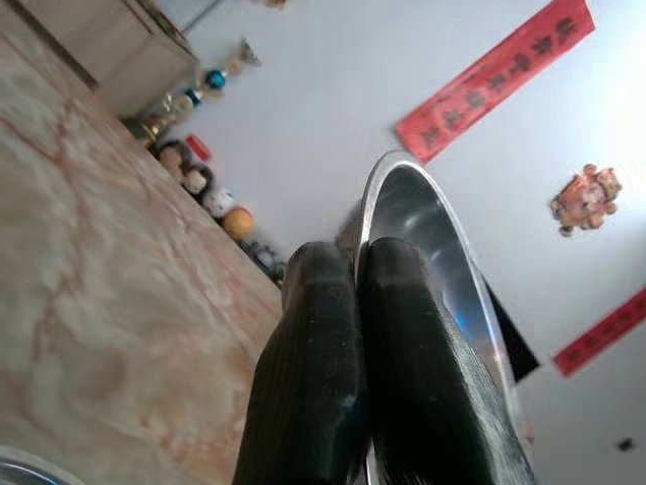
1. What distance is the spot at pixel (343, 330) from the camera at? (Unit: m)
0.064 meters
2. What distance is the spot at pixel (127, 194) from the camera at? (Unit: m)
0.605 meters
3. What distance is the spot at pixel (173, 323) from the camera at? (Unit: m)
0.458 meters
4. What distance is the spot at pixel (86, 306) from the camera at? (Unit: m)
0.346 meters
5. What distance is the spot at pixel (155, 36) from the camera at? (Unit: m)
0.856 meters
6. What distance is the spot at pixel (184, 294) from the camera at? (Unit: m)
0.535 meters
